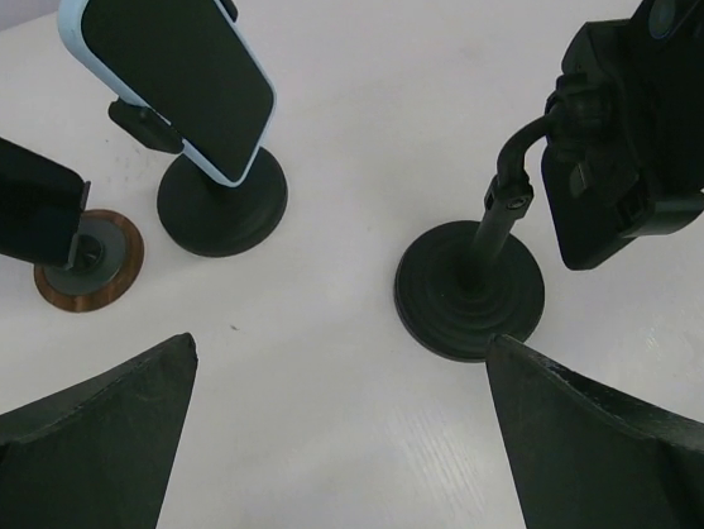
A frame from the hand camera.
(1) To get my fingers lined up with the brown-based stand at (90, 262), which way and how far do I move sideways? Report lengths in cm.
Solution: left by 21 cm
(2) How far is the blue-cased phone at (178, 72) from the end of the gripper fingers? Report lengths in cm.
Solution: about 18 cm
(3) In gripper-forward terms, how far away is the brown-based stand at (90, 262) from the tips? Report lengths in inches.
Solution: about 8 in
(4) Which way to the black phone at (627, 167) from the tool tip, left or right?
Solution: right
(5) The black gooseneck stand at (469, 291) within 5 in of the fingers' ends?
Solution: nope
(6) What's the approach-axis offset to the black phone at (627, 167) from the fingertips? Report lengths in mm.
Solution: about 72 mm
